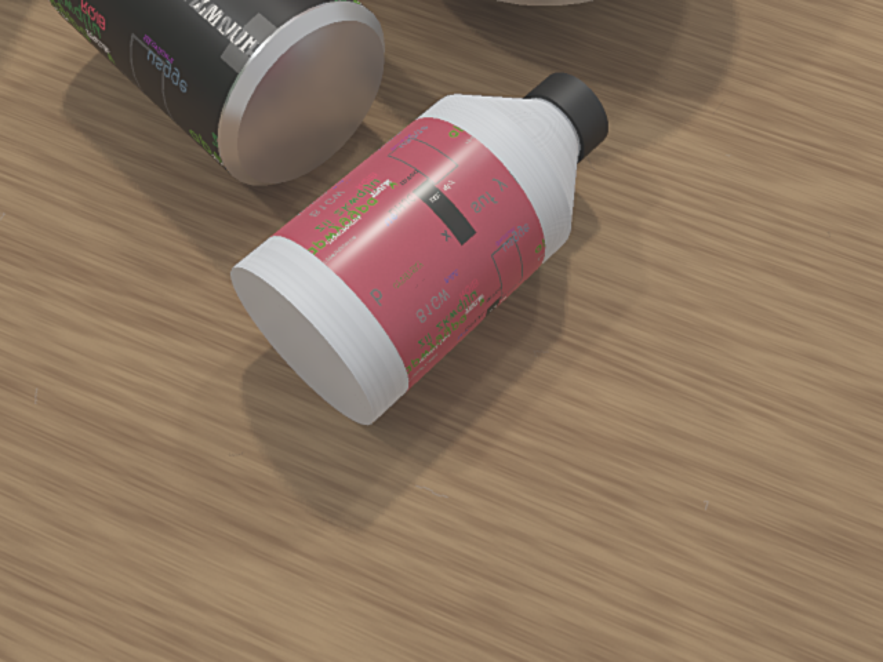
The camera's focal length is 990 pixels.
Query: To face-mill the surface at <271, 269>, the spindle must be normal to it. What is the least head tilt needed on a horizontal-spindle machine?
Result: 68°.
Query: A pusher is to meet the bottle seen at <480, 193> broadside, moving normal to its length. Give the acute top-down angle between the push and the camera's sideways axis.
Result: 44°.
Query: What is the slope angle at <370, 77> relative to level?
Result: 90°.
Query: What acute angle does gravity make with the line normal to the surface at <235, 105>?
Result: 64°.
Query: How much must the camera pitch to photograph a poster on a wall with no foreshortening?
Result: 63°.
